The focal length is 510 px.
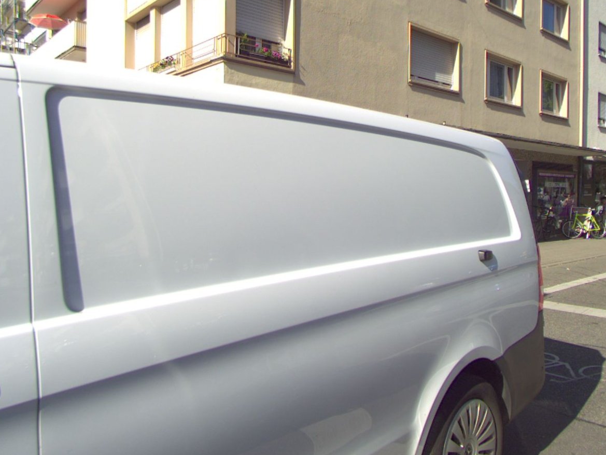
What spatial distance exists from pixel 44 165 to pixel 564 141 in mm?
17167

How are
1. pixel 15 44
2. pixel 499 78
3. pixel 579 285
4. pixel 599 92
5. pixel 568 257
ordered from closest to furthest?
pixel 15 44 → pixel 579 285 → pixel 568 257 → pixel 499 78 → pixel 599 92

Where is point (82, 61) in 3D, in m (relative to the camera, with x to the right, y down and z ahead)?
(-0.54, -0.39, 1.20)

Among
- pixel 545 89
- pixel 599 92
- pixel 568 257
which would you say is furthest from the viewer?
pixel 599 92

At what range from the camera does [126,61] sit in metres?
1.29

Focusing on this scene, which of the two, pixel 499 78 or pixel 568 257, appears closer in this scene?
pixel 568 257

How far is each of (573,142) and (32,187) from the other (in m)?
21.2

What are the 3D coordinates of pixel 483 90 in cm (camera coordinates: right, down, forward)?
(522, -385, 1493)

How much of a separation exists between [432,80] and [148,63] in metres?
13.2

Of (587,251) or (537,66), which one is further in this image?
(537,66)

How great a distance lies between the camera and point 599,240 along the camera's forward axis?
17369 mm

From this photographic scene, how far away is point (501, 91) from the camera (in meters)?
16.4

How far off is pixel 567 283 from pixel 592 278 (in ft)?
2.87

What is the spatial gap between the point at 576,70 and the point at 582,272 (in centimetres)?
1182

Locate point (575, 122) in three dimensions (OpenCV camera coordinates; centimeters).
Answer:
(1011, -380, 1941)

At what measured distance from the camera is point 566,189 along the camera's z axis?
21.4 m

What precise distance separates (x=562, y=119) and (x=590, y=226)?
3.77 m

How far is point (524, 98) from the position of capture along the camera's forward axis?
16.6 meters

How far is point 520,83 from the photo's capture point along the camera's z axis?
1659 cm

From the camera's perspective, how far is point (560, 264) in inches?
460

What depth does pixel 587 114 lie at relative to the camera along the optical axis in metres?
20.0

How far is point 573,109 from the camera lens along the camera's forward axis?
19179 millimetres

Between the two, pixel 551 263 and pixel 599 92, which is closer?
pixel 551 263
